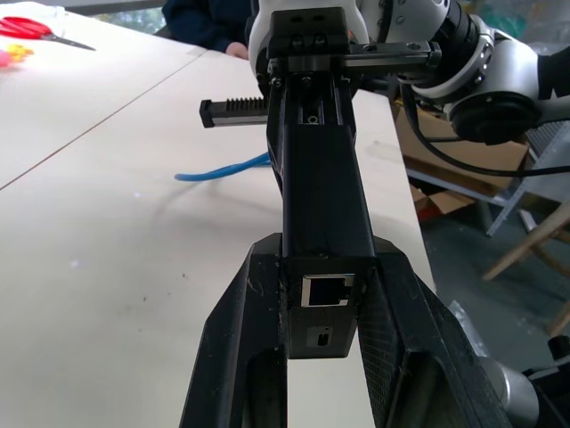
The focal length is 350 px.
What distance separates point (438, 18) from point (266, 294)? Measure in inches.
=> 9.4 inches
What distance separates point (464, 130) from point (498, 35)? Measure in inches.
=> 2.8 inches
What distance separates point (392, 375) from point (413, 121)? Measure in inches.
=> 10.9 inches
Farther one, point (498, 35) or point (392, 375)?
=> Point (498, 35)
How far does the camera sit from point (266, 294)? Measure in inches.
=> 2.6 inches
